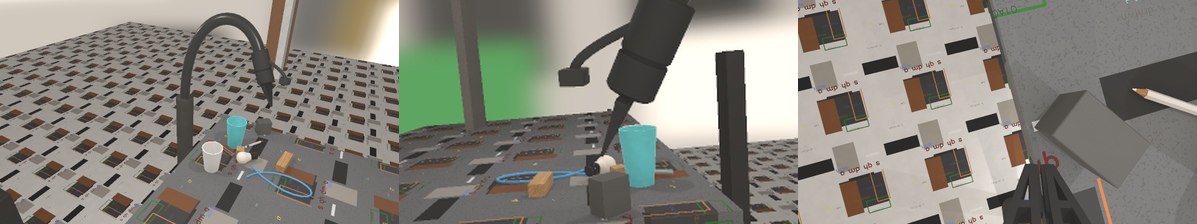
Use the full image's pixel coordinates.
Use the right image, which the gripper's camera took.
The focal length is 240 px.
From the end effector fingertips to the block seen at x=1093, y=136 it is 2.5 inches.
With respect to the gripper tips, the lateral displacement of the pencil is 5.4 inches to the right.
